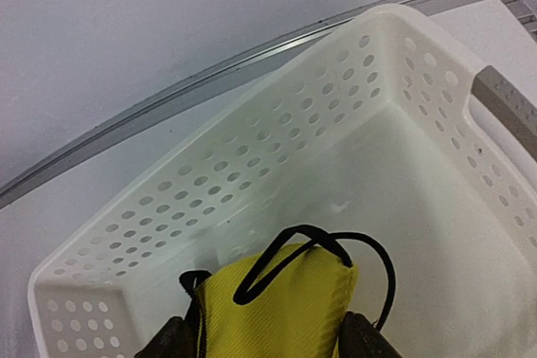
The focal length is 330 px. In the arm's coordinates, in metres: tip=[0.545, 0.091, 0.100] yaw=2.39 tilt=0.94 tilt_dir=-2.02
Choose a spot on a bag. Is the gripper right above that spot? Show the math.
Bag: pixel (268, 328)
Spot straight below the gripper: (330, 317)
Gap right in the picture: about -0.028 m
Gap up in the picture: about -0.005 m
Picture right, in the arm's axes = (cos(yaw), sin(yaw)) = (cos(2.39), sin(2.39)) = (-0.731, 0.683)
Picture up, in the arm's axes = (-sin(yaw), cos(yaw)) = (-0.683, -0.731)
Move = gap right * picture right + gap up * picture up = -0.028 * (-0.731, 0.683) + (-0.005) * (-0.683, -0.731) = (0.024, -0.015) m
New position = tip + move = (0.545, 0.091) + (0.024, -0.015) = (0.569, 0.076) m
Distance to move = sqrt(0.024^2 + (-0.015)^2) = 0.028 m
Lined up (within 0.02 m)? 0.028 >= 0.02, so no
